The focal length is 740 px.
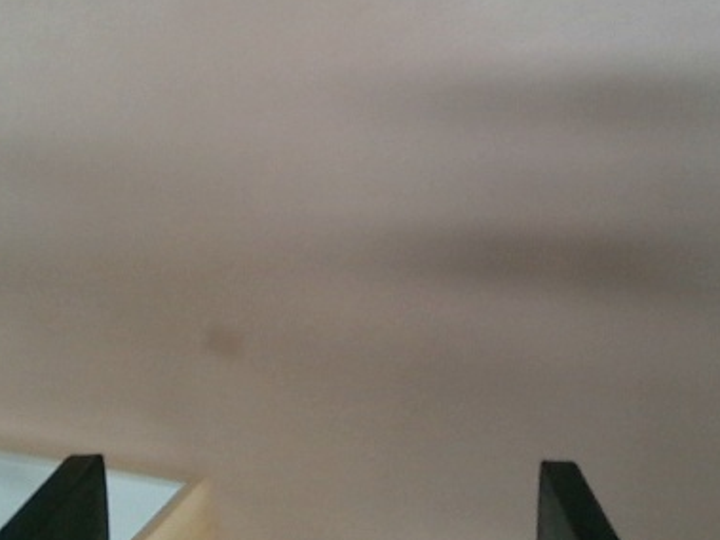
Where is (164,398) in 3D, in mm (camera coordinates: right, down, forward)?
(-152, 99, 586)

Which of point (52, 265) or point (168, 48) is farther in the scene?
point (52, 265)

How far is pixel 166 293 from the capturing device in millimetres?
554

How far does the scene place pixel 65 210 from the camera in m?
0.561

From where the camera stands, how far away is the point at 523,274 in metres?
0.458

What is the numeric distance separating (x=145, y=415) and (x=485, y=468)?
27.1cm

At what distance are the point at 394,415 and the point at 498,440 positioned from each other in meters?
0.073

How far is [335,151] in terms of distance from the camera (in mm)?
473

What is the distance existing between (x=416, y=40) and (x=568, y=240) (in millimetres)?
152

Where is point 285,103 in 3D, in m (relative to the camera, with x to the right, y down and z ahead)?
(-0.048, -0.109, 0.474)

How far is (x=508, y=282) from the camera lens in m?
0.463

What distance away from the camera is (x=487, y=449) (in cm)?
50.5

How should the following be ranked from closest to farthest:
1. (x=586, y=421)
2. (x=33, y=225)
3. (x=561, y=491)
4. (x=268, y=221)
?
(x=561, y=491), (x=586, y=421), (x=268, y=221), (x=33, y=225)

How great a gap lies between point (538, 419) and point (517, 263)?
10.7 cm

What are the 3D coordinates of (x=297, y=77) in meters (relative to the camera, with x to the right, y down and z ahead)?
(-0.040, -0.124, 0.466)

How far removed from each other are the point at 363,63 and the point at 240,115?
0.309ft

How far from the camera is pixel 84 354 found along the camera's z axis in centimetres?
60.0

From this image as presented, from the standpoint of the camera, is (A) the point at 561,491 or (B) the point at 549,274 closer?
(A) the point at 561,491

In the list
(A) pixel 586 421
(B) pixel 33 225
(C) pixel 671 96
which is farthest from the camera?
(B) pixel 33 225

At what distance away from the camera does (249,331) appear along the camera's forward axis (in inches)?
21.24

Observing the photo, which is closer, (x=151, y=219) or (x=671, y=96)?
(x=671, y=96)

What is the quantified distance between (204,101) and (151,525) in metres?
0.302

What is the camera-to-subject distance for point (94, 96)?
0.521 metres
